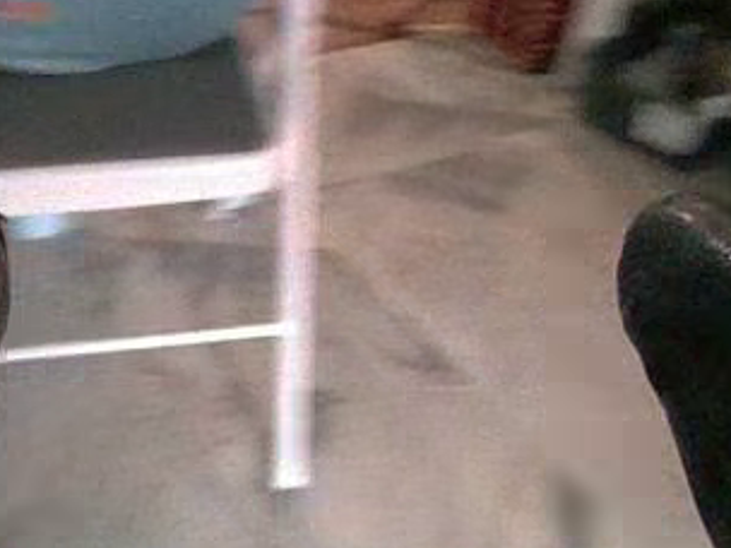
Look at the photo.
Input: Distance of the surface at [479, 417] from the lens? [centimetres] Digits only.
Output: 107.6
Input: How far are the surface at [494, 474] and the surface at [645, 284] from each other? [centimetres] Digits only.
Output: 95.0
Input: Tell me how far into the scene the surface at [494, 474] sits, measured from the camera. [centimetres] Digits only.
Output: 102.6
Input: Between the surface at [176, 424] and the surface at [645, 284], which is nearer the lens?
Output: surface at [645, 284]
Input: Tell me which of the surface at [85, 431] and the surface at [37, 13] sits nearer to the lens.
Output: surface at [37, 13]
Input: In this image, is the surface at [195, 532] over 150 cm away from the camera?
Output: No.
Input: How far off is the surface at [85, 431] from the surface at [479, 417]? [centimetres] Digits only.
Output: 41.3
